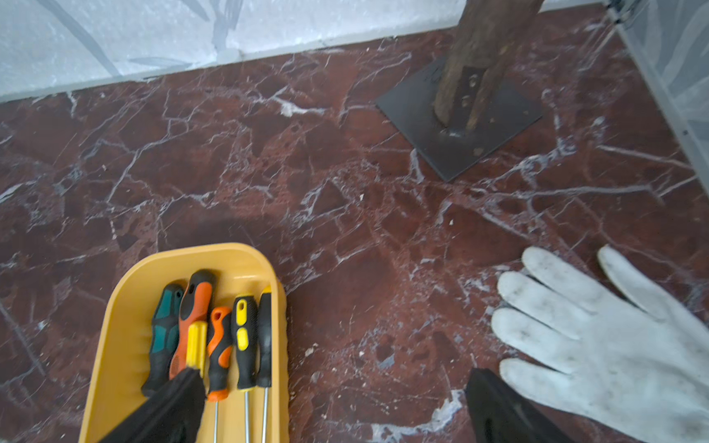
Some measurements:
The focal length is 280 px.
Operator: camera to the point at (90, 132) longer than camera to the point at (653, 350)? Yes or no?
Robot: yes
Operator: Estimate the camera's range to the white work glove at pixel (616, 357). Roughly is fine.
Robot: 26 cm, roughly.
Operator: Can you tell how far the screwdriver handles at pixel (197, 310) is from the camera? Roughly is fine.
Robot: It's roughly 27 cm from the lens.
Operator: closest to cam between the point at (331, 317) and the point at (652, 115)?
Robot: The closer one is the point at (331, 317).
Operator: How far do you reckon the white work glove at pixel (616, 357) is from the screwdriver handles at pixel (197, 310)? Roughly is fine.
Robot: Best guess: 38 cm.
